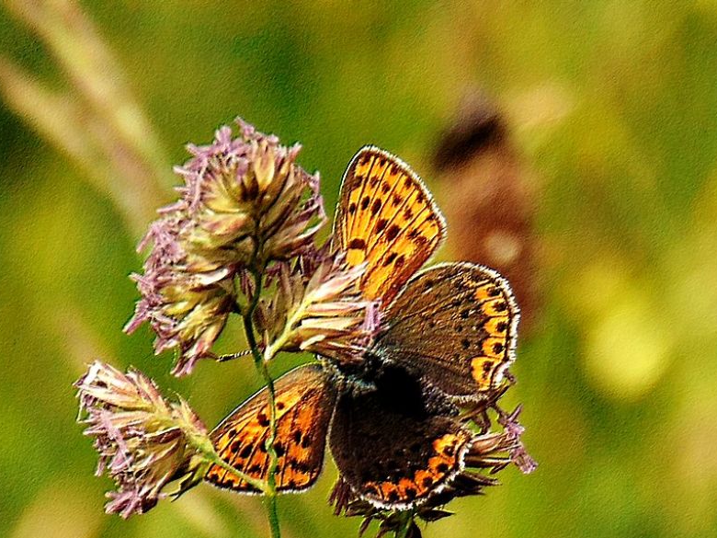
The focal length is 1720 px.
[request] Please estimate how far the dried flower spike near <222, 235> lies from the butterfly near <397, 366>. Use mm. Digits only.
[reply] 23
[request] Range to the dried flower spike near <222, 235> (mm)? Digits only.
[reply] 130
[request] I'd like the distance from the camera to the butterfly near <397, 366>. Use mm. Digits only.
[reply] 145
